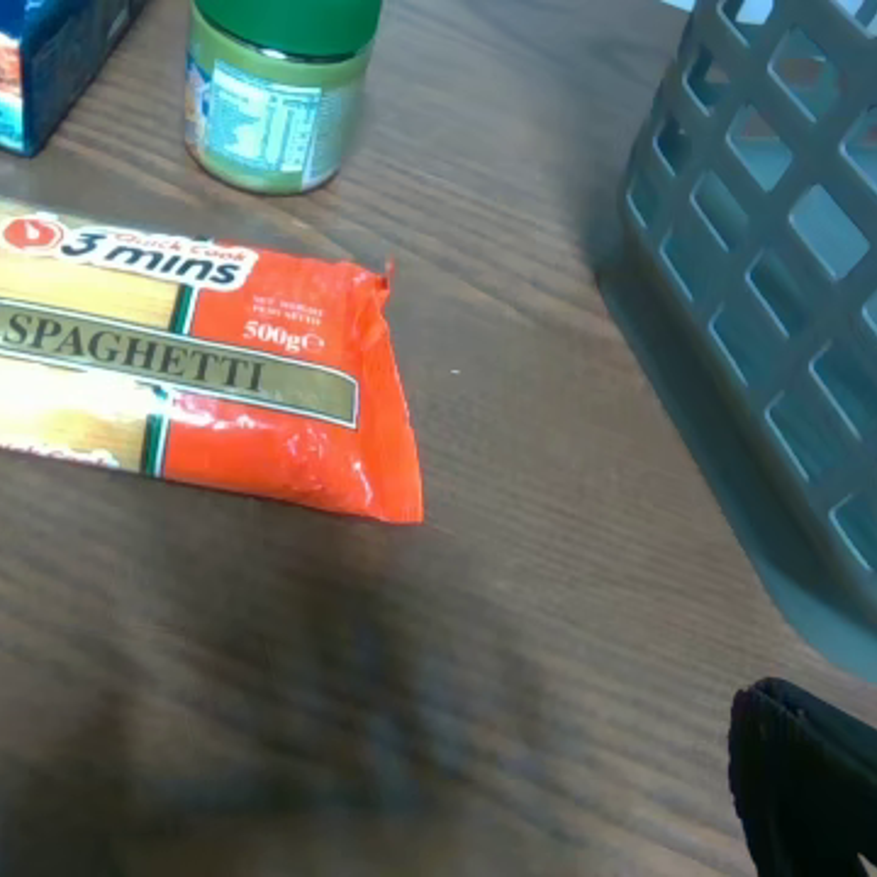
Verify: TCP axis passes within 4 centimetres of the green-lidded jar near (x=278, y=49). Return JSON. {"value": false}
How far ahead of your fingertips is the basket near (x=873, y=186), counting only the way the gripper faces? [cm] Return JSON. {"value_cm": 14.0}
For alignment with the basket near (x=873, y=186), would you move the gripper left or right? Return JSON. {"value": "right"}
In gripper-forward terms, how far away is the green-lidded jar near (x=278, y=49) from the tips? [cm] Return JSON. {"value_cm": 22.2}
